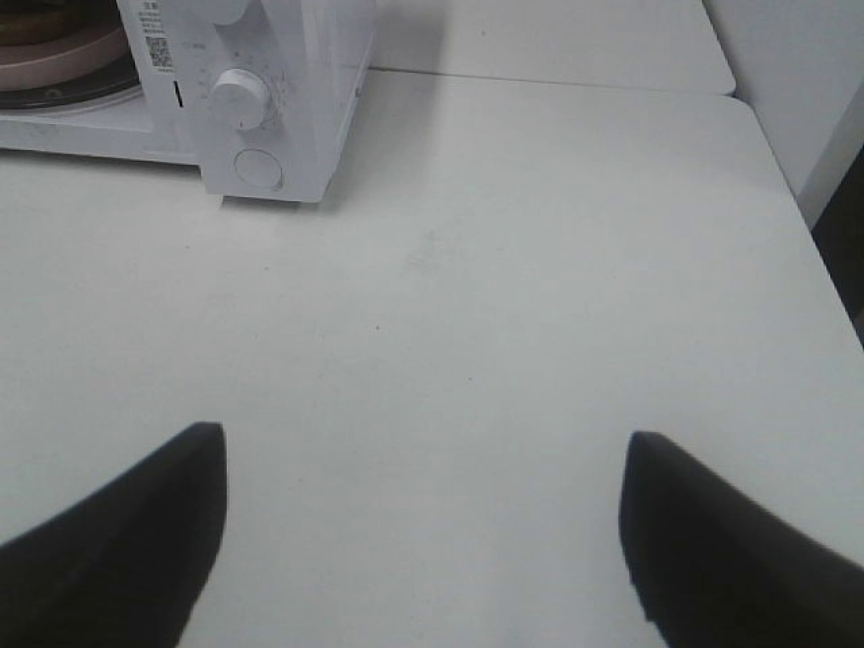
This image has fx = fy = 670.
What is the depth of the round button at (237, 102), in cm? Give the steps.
True span ≈ 3.9 cm
Edge pixels: (225, 122), (257, 75)
Apparent span = √((257 - 225)² + (122 - 75)²) = 57 px
Distance = focal length · true span / apparent span = 670 · 3.9 / 57 = 45.8 cm
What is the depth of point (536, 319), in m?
0.481
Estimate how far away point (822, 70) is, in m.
0.558
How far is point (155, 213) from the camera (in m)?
0.542
